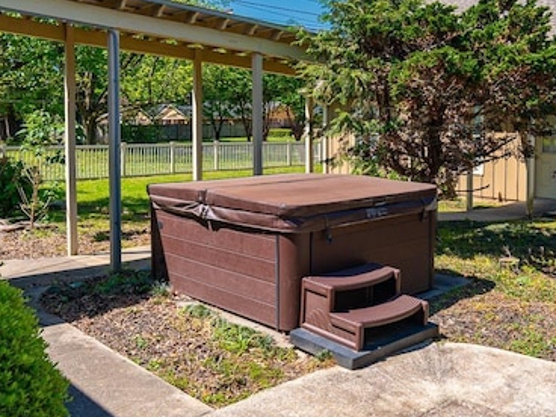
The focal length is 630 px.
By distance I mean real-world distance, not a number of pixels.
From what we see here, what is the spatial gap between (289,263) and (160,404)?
137cm

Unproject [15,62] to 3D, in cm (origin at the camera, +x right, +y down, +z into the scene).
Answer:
(-484, -271, 1237)

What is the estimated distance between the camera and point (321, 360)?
167 inches

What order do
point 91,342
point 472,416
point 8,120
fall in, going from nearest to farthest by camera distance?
1. point 472,416
2. point 91,342
3. point 8,120

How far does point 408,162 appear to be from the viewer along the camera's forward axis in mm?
8438

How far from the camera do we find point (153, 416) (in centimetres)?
351

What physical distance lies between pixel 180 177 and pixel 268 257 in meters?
14.4

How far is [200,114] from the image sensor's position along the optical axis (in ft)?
33.1

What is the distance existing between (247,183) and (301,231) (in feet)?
5.20

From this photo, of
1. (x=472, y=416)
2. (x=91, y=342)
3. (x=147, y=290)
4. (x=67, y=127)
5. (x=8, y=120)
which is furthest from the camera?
(x=8, y=120)

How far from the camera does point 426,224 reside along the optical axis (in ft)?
18.5

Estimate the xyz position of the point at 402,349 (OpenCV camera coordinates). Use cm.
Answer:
(89, 101, 438)

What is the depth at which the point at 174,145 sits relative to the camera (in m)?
20.5

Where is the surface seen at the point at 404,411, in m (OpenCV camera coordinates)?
(0.70, 1.14, 3.43)

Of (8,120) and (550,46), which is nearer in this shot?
(550,46)

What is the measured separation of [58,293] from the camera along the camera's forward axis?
6.12 m

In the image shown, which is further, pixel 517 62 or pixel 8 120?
pixel 8 120

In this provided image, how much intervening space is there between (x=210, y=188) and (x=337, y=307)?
168 centimetres

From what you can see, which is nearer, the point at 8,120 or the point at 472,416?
the point at 472,416

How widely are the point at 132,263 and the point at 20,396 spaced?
5.63 m

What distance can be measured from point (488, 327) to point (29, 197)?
28.0 feet

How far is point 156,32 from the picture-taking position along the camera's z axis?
742 centimetres

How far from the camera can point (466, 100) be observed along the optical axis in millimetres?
7403
